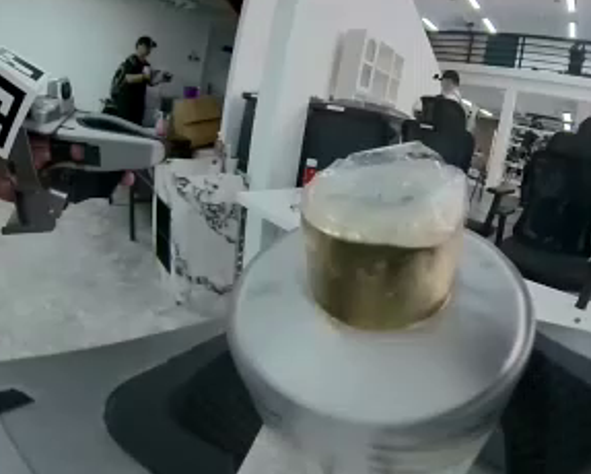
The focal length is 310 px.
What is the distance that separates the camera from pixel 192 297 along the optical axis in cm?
208.7

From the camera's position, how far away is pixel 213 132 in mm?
2962

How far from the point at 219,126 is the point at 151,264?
142.3 centimetres

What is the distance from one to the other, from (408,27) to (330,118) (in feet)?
9.634

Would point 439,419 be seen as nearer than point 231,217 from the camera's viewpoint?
Yes

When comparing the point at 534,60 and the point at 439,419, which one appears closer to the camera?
the point at 439,419

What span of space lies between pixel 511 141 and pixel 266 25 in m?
5.952

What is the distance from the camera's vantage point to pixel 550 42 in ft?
13.692

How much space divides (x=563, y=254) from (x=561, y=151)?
632 millimetres

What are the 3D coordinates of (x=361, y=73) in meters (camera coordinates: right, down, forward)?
(0.623, -1.683, 2.866)

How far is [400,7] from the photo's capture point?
3.161m

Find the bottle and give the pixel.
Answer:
[381, 312]

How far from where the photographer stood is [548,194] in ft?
4.730

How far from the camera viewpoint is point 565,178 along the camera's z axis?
135.5 cm

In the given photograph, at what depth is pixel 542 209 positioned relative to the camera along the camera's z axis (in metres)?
1.477

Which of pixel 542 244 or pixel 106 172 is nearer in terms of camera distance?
pixel 106 172

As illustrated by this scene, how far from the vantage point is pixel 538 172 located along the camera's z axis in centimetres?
147.6

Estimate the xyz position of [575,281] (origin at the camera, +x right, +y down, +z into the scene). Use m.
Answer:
(1.243, 0.277, 1.078)
